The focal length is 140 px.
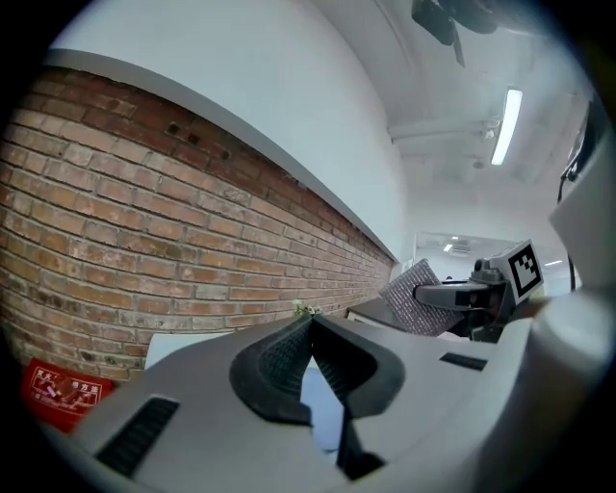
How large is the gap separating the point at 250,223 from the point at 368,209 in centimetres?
78.8

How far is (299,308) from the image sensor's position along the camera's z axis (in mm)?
541

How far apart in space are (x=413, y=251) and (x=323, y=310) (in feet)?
8.141

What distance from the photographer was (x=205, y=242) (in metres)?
0.403

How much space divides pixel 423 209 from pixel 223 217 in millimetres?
3375

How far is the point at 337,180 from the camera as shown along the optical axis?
2.118 feet

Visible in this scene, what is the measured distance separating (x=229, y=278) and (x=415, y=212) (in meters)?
3.329

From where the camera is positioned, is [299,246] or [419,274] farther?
[299,246]

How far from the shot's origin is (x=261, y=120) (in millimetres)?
338

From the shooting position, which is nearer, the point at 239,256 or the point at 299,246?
the point at 239,256

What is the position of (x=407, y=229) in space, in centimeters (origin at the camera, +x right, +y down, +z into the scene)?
(201.7, -31.6, 258.5)

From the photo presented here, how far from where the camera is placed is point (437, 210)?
227.3cm

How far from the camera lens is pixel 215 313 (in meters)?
0.435

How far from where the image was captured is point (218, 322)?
1.451ft

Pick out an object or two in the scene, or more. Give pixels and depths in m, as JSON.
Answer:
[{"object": "scrubber", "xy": [413, 297], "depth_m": 0.177}]

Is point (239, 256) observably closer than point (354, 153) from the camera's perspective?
Yes

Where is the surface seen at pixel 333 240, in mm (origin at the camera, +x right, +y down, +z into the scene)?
(167, -32, 924)

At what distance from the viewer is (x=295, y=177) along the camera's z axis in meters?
0.578
